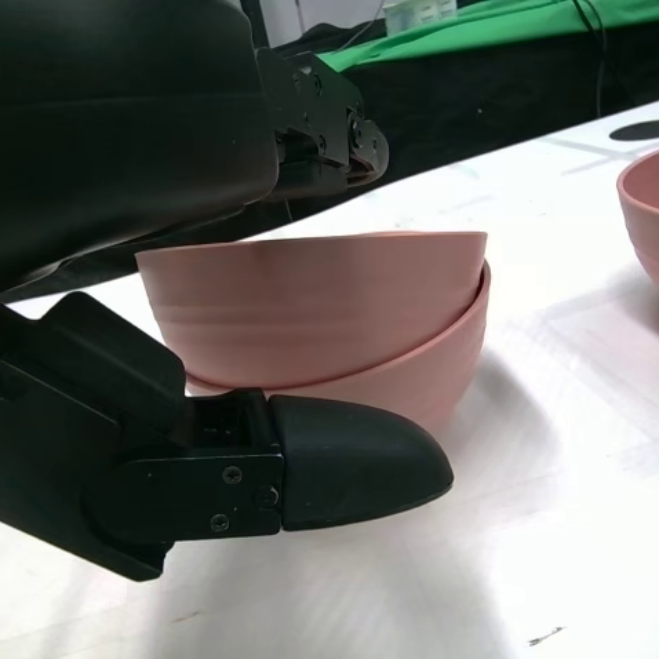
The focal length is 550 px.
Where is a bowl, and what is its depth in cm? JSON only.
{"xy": [283, 313], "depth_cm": 13.4}
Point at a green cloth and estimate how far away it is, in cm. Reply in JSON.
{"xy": [521, 24], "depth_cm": 74.3}
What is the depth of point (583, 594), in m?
0.140
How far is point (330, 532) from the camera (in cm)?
17.9
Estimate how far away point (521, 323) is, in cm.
25.9
